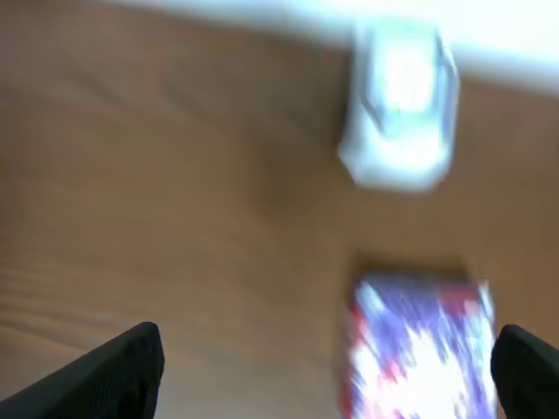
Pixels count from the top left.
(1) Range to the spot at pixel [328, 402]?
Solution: Approximately 338 mm
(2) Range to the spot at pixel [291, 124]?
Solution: Approximately 401 mm
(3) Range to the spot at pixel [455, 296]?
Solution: Approximately 321 mm
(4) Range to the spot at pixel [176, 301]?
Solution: Approximately 348 mm
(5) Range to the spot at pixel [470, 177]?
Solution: Approximately 408 mm
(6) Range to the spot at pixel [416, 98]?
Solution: Approximately 340 mm
